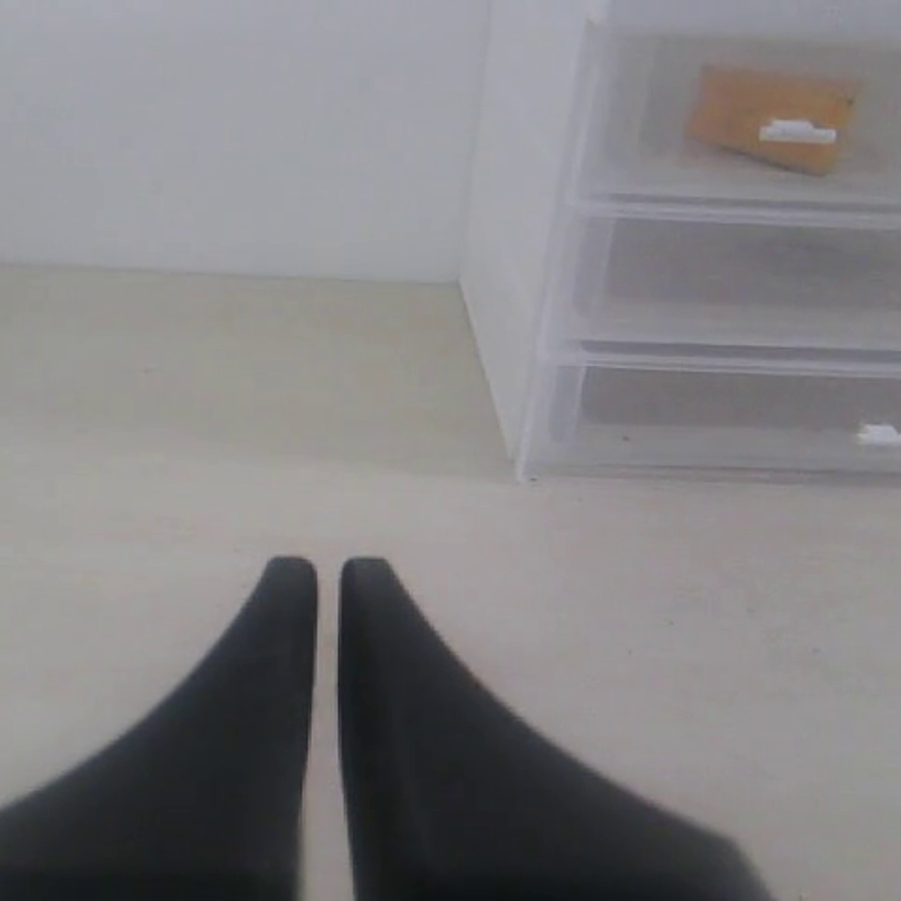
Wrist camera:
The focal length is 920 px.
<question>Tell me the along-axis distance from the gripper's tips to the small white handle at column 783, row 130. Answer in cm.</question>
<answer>approximately 31.0 centimetres</answer>
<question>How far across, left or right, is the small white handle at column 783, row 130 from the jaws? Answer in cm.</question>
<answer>right by 18.6 centimetres</answer>
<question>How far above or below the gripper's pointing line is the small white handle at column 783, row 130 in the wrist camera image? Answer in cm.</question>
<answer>up by 4.4 centimetres</answer>
